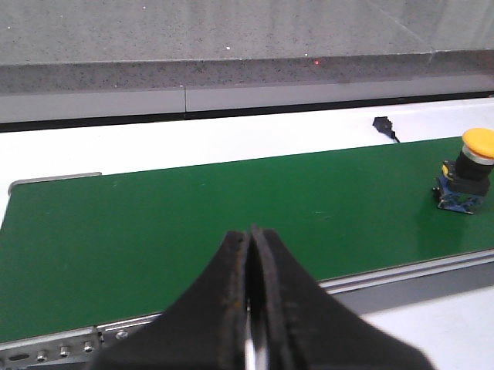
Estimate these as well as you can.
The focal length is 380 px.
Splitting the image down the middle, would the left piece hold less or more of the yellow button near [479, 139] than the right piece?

less

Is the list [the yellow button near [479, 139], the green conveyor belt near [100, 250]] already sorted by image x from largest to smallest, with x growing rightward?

yes

